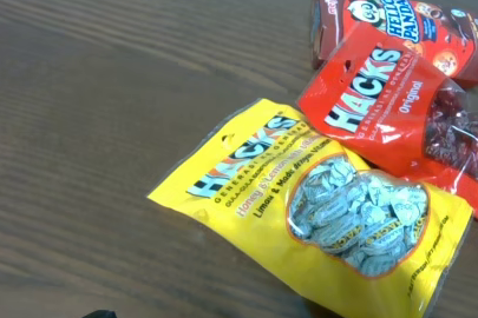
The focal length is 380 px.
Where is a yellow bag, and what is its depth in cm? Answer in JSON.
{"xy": [353, 232], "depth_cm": 18.8}
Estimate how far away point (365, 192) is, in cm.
19.5
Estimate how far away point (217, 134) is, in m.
0.246
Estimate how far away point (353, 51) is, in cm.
26.8
